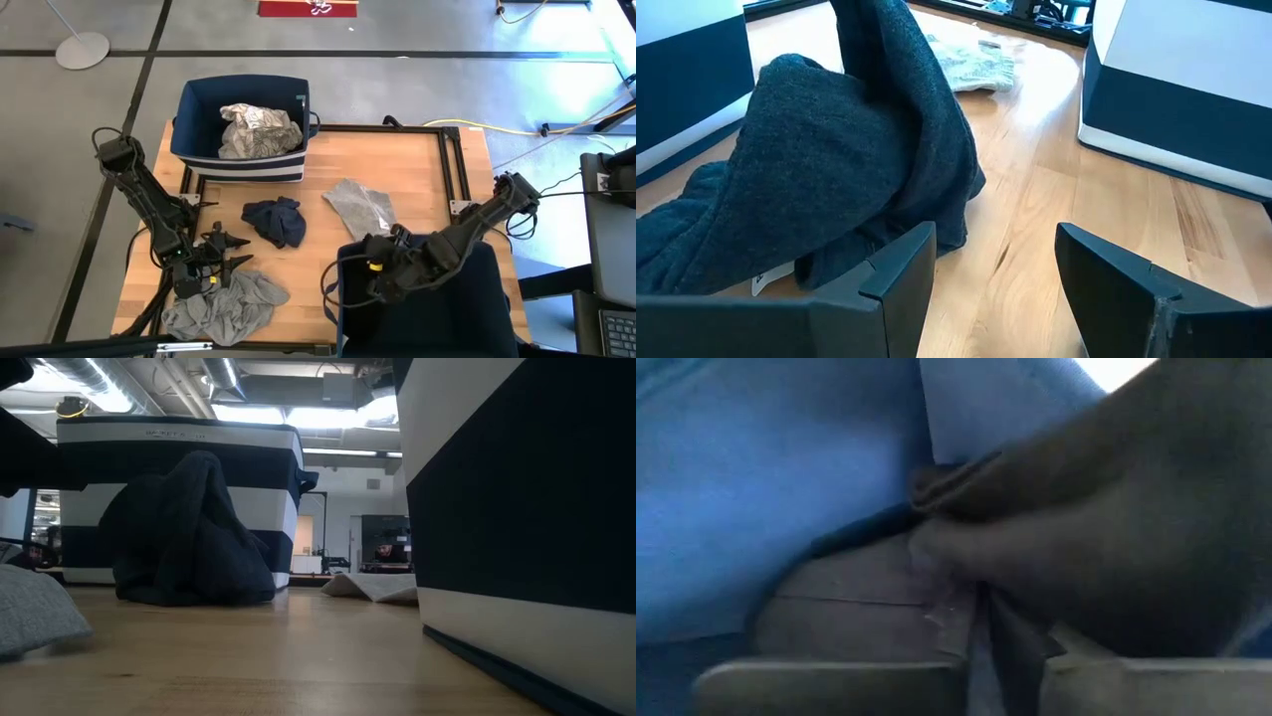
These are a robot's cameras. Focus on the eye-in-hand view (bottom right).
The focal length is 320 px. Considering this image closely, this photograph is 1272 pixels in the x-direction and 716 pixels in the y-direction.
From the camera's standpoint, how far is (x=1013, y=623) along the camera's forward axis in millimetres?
76

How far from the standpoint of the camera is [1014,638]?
75 mm

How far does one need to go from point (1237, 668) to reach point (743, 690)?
54 mm

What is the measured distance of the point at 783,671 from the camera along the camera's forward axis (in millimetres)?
34

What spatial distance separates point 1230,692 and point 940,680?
0.032 m

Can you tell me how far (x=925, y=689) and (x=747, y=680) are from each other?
0.75 inches

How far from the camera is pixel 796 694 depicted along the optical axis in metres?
0.035

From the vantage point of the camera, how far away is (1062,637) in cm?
6.4

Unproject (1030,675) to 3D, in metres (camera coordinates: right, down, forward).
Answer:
(0.016, 0.029, 0.066)

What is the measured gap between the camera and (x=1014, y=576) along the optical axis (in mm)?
92

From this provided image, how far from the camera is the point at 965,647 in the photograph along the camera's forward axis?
6.1 cm

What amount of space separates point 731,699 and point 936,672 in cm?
2.3

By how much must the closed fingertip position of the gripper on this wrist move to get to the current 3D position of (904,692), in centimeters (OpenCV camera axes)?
(-1.6, -0.2, -7.4)

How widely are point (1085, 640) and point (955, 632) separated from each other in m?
0.026

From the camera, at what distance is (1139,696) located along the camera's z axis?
0.116ft

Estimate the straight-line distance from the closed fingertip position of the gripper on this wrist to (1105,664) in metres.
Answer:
0.069

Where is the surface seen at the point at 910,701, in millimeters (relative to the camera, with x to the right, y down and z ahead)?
(-5, 18, 35)

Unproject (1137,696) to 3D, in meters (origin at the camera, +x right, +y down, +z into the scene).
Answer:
(0.021, 0.018, 0.036)

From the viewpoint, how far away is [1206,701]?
1.40 inches
